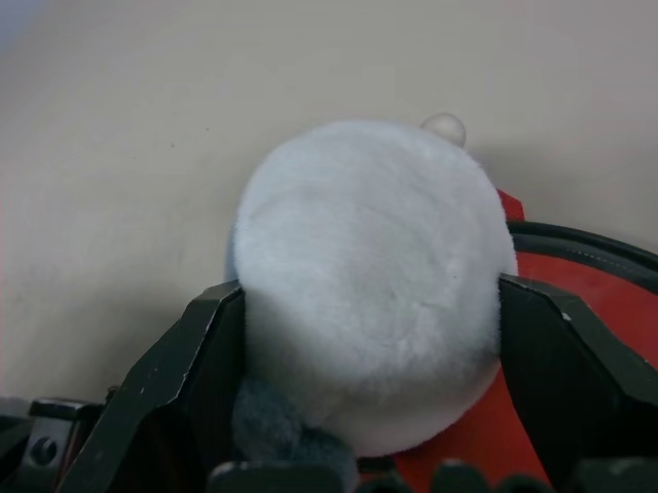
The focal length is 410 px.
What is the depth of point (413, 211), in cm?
8.6
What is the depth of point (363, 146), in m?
0.093
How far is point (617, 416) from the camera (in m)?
0.060
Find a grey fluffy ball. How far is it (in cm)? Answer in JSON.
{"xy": [371, 266], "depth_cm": 8.1}
